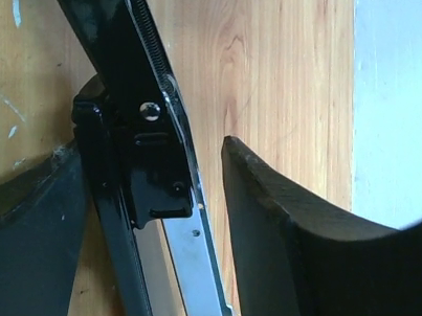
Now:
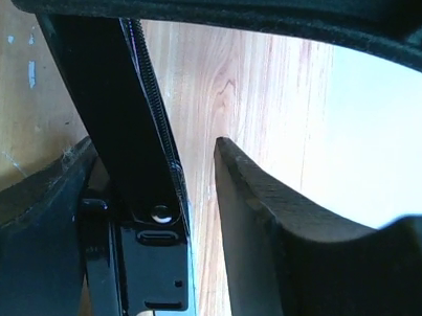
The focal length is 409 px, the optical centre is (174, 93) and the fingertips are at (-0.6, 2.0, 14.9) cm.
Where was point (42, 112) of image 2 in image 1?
[31, 51]
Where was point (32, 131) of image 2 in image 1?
[22, 69]
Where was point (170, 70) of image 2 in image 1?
[168, 21]
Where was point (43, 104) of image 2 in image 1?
[31, 43]
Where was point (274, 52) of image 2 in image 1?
[286, 11]
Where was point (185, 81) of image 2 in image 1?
[187, 32]
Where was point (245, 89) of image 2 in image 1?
[255, 47]
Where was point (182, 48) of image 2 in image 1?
out of view
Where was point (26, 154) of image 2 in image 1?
[17, 92]
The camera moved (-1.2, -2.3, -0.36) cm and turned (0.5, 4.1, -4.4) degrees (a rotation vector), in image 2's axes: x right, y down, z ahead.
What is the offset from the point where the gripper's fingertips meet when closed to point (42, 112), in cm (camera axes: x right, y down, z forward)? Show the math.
Match in image 1: (31, 51)
Lens distortion: small
With the camera's turn undone = (31, 51) rotated by (-0.5, -4.1, 4.4) degrees = (1, 41)
Disparity in y = 41 - 112 = -71 px
Pixels from centre = 41 - 93 = -52 px
Depth = (focal length × move down - pixels from centre × move ahead) / disparity = (409 × (-2.3) - (-52) × (-0.36)) / (-71) = (-940.7 - 18.72) / (-71) = -959.42 / (-71) = 13.5 cm
Right of the camera = (x - centre x) × depth / focal length = (42 - 174) × 13.5 / 409 = -4.4 cm
Down from the camera = (y - centre y) × depth / focal length = (112 - 93) × 13.5 / 409 = 0.6 cm
From the fingertips = (right, down, depth) - fingertips = (-4.4, 0.6, 13.5) - (-0.6, 2.0, 14.9) = (-3.8, -1.4, -1.4) cm
Between the fingers? no
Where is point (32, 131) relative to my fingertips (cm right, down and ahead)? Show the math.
Match in image 1: (22, 69)
Lens distortion: small
With the camera's turn undone = (22, 69) rotated by (-0.5, -4.1, 4.4) degrees = (-10, 59)
Disparity in y = 59 - 131 = -72 px
Pixels from centre = 59 - 93 = -34 px
Depth = (focal length × move down - pixels from centre × move ahead) / disparity = (409 × (-2.3) - (-34) × (-0.36)) / (-72) = (-940.7 - 12.24) / (-72) = -952.94 / (-72) = 13.2 cm
Right of the camera = (x - centre x) × depth / focal length = (32 - 174) × 13.2 / 409 = -4.6 cm
Down from the camera = (y - centre y) × depth / focal length = (131 - 93) × 13.2 / 409 = 1.2 cm
From the fingertips = (right, down, depth) - fingertips = (-4.6, 1.2, 13.2) - (-0.6, 2.0, 14.9) = (-4.0, -0.8, -1.7) cm
Between the fingers? maybe
